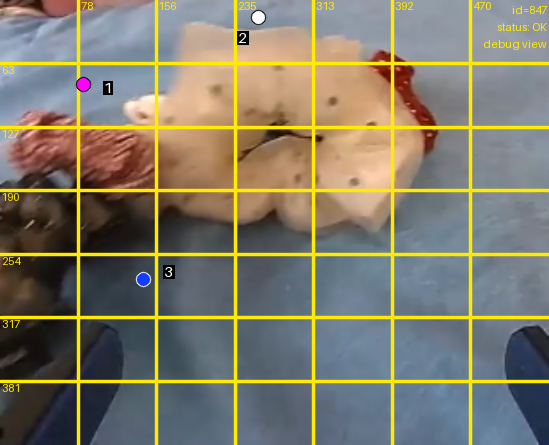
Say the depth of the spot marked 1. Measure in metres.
Approximately 0.403 m
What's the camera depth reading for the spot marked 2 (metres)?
Approximately 0.422 m
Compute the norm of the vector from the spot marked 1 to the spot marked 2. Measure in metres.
Approximately 0.174 m
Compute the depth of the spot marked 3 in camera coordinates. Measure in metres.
Approximately 0.246 m
